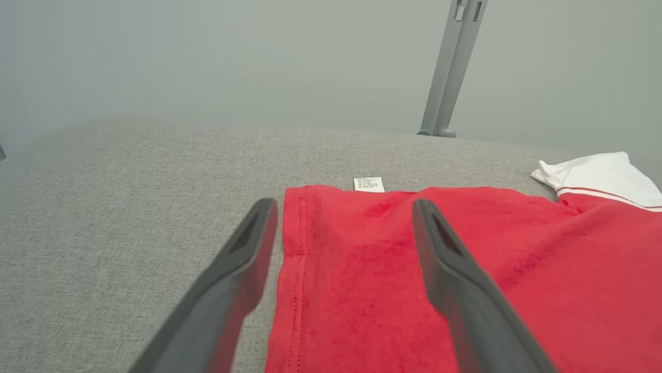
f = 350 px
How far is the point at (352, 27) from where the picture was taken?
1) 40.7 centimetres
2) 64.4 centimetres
2
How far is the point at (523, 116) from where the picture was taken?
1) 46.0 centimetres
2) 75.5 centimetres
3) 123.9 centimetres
2
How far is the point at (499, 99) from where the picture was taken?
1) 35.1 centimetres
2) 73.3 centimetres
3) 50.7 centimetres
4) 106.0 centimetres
2
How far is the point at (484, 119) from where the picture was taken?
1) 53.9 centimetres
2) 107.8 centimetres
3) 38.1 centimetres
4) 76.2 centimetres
4
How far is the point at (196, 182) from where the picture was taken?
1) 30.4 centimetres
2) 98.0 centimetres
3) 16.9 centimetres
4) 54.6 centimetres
1
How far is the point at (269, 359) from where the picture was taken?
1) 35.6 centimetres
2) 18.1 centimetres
2
